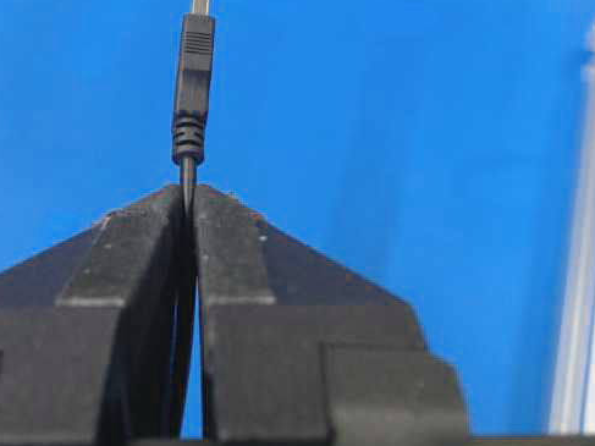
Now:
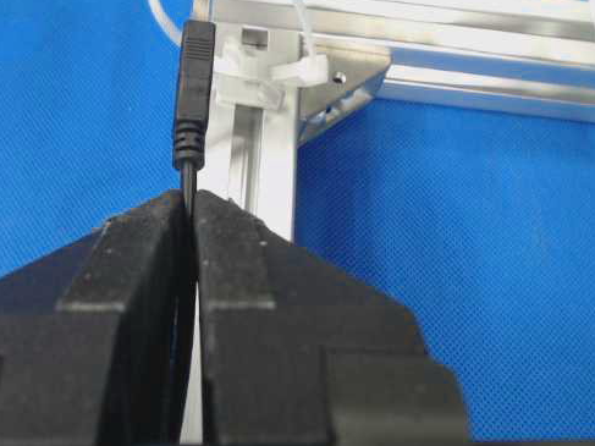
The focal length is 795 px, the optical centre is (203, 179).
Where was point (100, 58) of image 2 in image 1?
[502, 54]
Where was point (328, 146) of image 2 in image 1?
out of view
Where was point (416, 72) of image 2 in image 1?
out of view
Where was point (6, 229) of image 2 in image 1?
[419, 189]
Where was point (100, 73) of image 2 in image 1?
[502, 68]
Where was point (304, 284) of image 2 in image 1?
on the gripper
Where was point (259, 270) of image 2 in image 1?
on the gripper
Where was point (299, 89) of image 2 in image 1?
out of view
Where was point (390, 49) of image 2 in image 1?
out of view
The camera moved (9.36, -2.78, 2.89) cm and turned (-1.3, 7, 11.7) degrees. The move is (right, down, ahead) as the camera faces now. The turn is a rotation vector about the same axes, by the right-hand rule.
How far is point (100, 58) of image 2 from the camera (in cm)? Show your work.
Match in image 1: (502, 54)
Lens distortion: small
With the camera's turn undone = (502, 54) rotated by (1.3, -7, -11.7) degrees = (365, -6)
Disparity in x = 365 - 100 = 265 px
Pixels from centre = 365 - 203 = 162 px
Depth = (focal length × move right - pixels from centre × move ahead) / disparity = (795 × 9.36 - 162 × 2.89) / 265 = (7441.2 - 468.18) / 265 = 6973.02 / 265 = 26.3 cm
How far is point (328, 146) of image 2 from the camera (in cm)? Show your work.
Match in image 1: out of view, so can't triangulate
Depth by eye ≈ 24.8 cm
